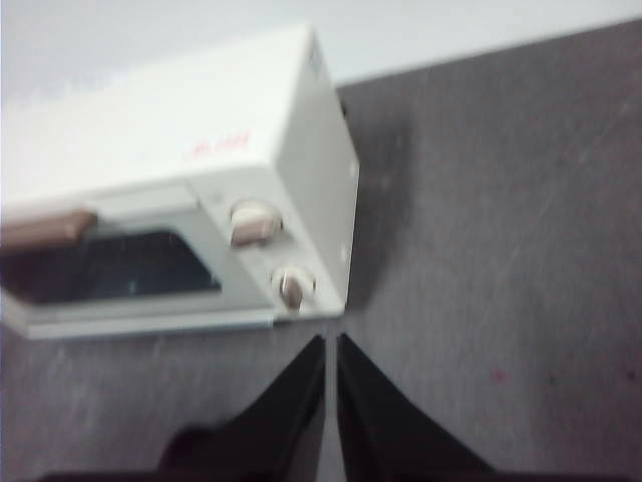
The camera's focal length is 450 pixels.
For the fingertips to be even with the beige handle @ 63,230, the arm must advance 18.7 cm.
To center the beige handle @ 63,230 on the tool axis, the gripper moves 18.1 cm to the left and 3.4 cm down.
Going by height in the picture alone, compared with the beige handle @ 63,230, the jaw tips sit lower.
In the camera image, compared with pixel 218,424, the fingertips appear higher.
